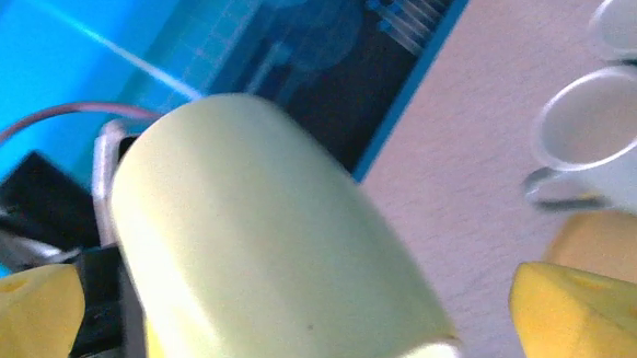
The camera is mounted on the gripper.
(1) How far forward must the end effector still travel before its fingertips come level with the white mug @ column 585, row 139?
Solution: About 20.2 cm.
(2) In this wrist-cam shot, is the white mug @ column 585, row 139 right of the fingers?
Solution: yes
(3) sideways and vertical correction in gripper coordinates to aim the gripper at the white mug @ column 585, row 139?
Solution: Right: 21.0 cm / down: 7.0 cm.
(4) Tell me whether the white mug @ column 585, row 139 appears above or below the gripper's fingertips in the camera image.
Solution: Above.
